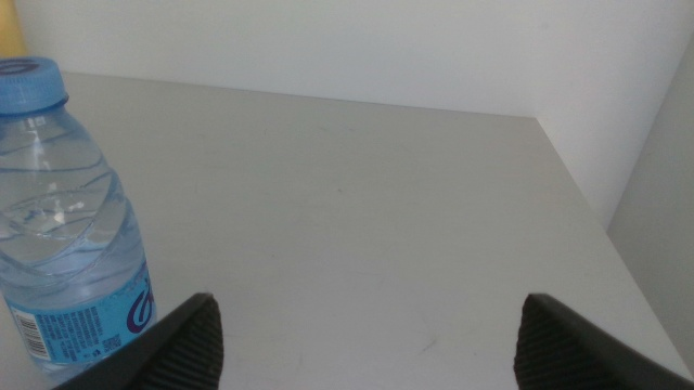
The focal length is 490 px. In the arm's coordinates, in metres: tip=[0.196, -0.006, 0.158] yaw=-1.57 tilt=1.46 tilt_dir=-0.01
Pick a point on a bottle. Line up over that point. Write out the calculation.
Bottle: pixel (76, 287)
Going straight down, the gripper lands: below the picture
Gap right in the picture ~ -0.122 m
Gap up in the picture ~ 0.081 m
Picture right, in the arm's axes = (cos(yaw), sin(yaw)) = (cos(-1.57), sin(-1.57)) = (0.001, -1.000)
Picture up, in the arm's axes = (-sin(yaw), cos(yaw)) = (1.000, 0.001)
Move = gap right * picture right + gap up * picture up = -0.122 * (0.001, -1.000) + 0.081 * (1.000, 0.001) = (0.081, 0.122) m
New position = tip + move = (0.196, -0.006) + (0.081, 0.122) = (0.277, 0.116) m
Distance to move = sqrt(0.081**2 + 0.122**2) = 0.146 m
Lined up already (within 0.02 m)? 0.146 >= 0.02, so no
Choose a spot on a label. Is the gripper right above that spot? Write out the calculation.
Label: pixel (73, 335)
Going straight down, the gripper lands: below the picture
Gap right in the picture ~ -0.128 m
Gap up in the picture ~ 0.080 m
Picture right, in the arm's axes = (cos(yaw), sin(yaw)) = (cos(-1.57), sin(-1.57)) = (0.001, -1.000)
Picture up, in the arm's axes = (-sin(yaw), cos(yaw)) = (1.000, 0.001)
Move = gap right * picture right + gap up * picture up = -0.128 * (0.001, -1.000) + 0.080 * (1.000, 0.001) = (0.080, 0.128) m
New position = tip + move = (0.196, -0.006) + (0.080, 0.128) = (0.276, 0.122) m
Distance to move = sqrt(0.080**2 + 0.128**2) = 0.151 m
Lined up (within 0.02 m)? 0.151 >= 0.02, so no
